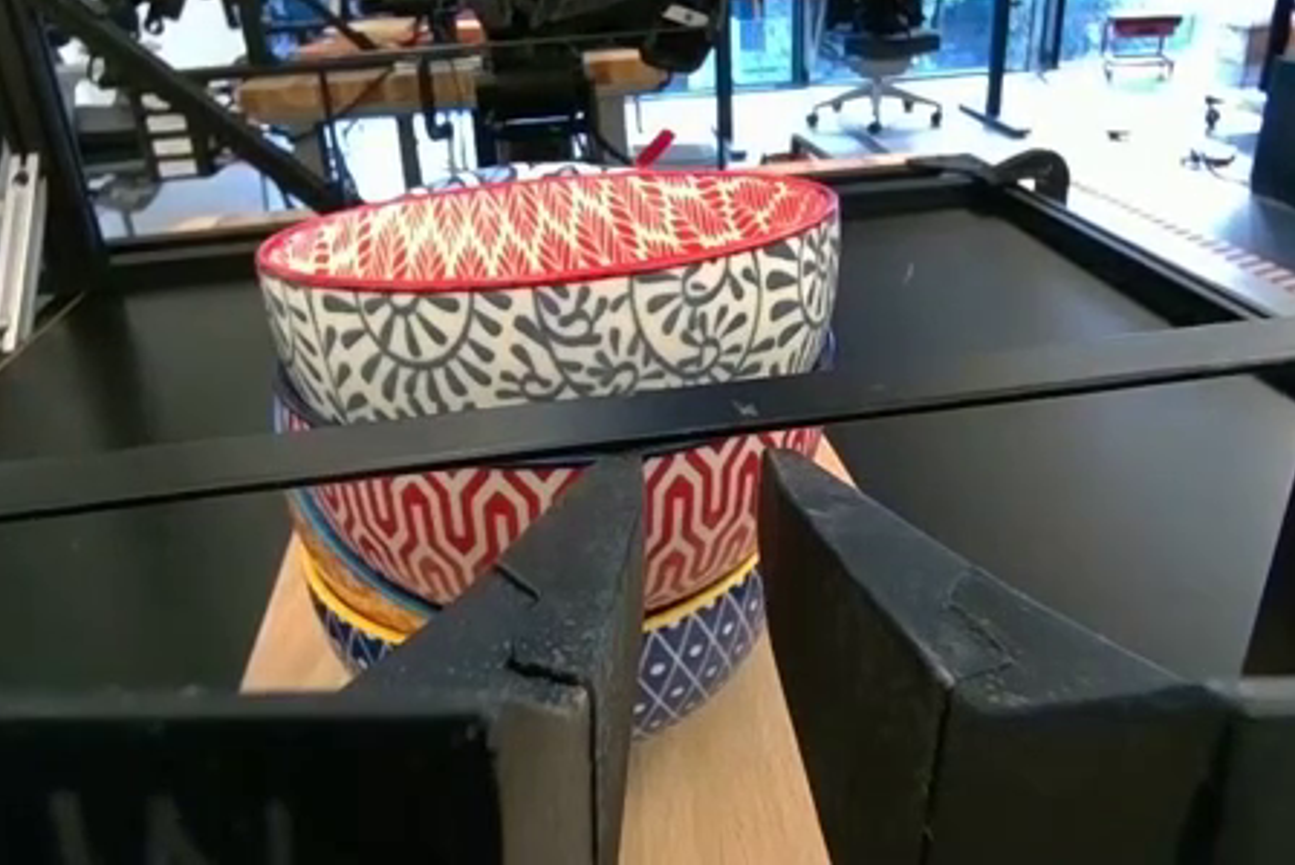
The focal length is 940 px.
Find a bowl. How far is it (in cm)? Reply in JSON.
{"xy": [631, 282], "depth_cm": 15.5}
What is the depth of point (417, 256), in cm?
22.8
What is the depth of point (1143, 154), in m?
4.310
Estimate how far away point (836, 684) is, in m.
0.080
